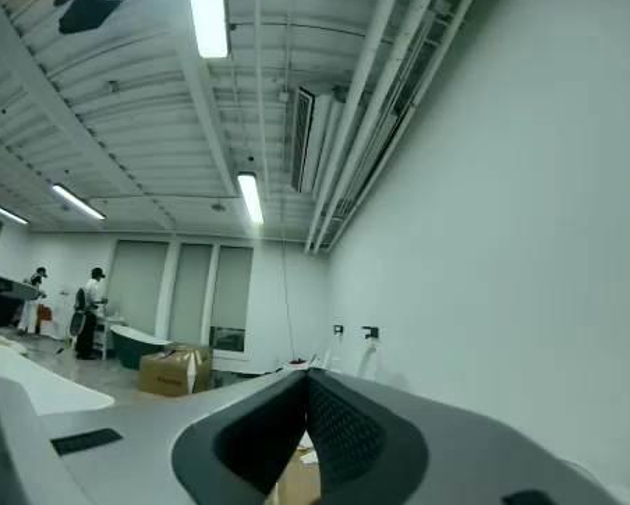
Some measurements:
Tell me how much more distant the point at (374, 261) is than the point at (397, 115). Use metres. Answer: The gap is 0.58 meters.
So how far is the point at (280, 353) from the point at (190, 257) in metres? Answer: ~2.87 meters
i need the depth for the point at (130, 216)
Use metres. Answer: The depth is 3.62 meters.
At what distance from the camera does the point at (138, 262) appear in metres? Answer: Roughly 3.94 meters from the viewpoint.
